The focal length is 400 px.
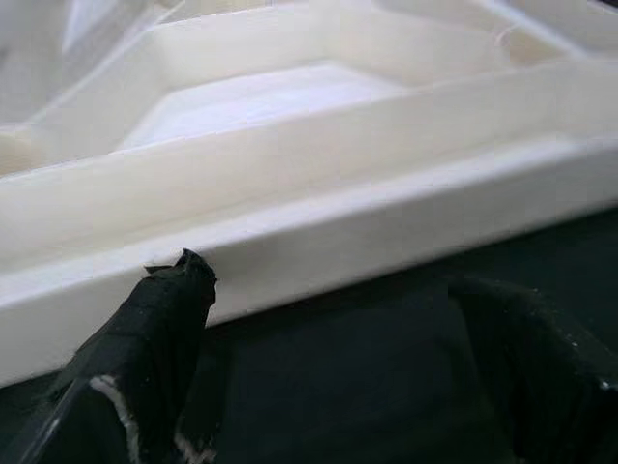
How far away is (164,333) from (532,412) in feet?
0.222

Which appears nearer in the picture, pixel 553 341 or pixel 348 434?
pixel 553 341

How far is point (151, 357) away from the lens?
2.56 inches

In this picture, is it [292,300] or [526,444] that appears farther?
[292,300]

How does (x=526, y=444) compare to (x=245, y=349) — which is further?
(x=245, y=349)

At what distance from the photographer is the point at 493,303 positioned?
8.1cm

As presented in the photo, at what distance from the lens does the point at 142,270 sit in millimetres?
96

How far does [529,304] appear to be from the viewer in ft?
0.242

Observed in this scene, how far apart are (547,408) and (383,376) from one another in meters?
0.053

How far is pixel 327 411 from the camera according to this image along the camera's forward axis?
0.111 meters

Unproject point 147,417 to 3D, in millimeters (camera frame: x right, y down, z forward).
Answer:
(-27, 30, 65)

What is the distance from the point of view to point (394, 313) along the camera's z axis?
0.414ft

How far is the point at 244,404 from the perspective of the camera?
0.113m

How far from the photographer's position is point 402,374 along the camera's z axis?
0.115 metres

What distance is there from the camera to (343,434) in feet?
0.349

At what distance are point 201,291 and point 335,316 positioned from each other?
52mm

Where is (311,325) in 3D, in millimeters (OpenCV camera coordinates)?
(0, 29, 126)

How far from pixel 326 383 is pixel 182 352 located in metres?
0.053

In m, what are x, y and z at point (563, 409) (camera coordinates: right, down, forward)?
(0.041, 0.029, 0.064)

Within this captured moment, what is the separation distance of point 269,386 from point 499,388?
0.211 ft
